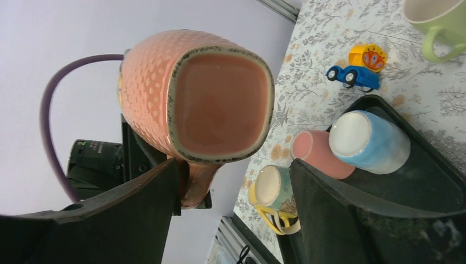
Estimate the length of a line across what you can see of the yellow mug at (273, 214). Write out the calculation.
Real size ~ 12.2 cm
Edge pixels: (248, 193), (295, 232)
Size in the image = sqrt((295 - 248)**2 + (232 - 193)**2) = 61 px
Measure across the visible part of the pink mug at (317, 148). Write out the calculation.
Real size ~ 12.1 cm
Edge pixels: (294, 137), (354, 167)
Size in the image = sqrt((354 - 294)**2 + (167 - 137)**2) = 67 px
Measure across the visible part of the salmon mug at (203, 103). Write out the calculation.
Real size ~ 7.3 cm
Edge pixels: (157, 33), (240, 159)
Size in the image = sqrt((240 - 157)**2 + (159 - 33)**2) = 151 px
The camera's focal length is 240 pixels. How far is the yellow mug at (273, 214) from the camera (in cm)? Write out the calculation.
Depth = focal length * real size / size in the image = 240 * 12.2 / 61 = 48.0 cm
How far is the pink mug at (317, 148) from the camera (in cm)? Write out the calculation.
Depth = focal length * real size / size in the image = 240 * 12.1 / 67 = 43.3 cm
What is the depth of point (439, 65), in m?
0.359
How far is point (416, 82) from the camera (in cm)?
38.2
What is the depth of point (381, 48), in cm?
45.7
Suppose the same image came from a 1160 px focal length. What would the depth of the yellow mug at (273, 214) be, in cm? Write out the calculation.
Depth = focal length * real size / size in the image = 1160 * 12.2 / 61 = 232.0 cm
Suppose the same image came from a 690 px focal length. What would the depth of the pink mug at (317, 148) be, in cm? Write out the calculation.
Depth = focal length * real size / size in the image = 690 * 12.1 / 67 = 124.6 cm
